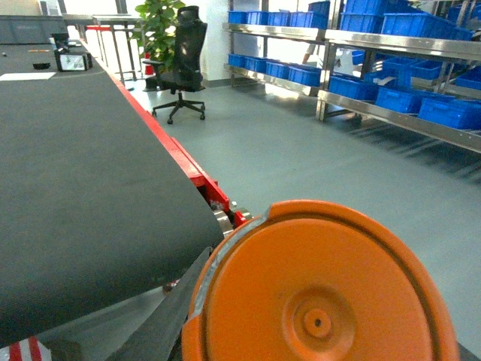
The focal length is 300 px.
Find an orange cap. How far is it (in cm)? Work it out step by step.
Pixel: (323, 289)
Edge pixels: (198, 280), (431, 280)
Span in the image = 431 - 198 = 233 px
Real span ≈ 5.3 cm
Depth = focal length · real span / span in the image = 300 · 5.3 / 233 = 6.8 cm
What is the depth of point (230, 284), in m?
0.072
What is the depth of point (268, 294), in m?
0.072
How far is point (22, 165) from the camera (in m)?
0.636
